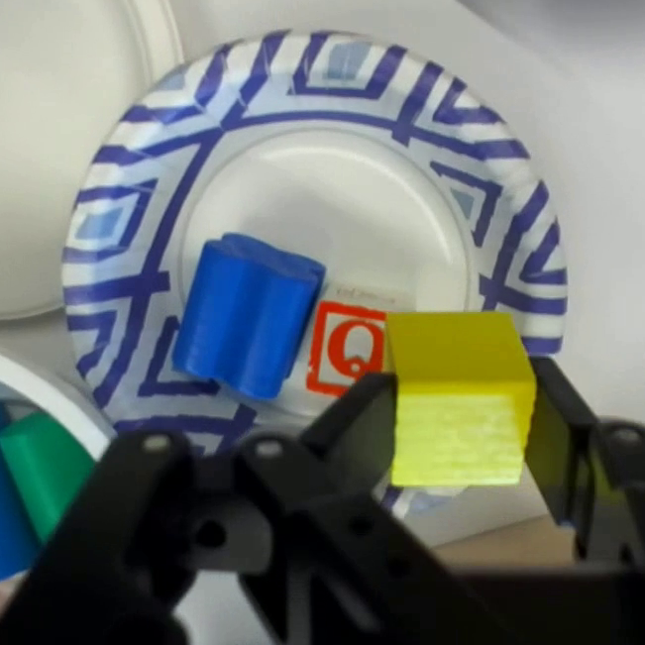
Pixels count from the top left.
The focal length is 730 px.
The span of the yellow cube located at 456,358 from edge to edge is 3 cm.
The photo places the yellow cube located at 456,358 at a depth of 16 cm.
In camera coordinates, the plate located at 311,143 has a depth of 24 cm.
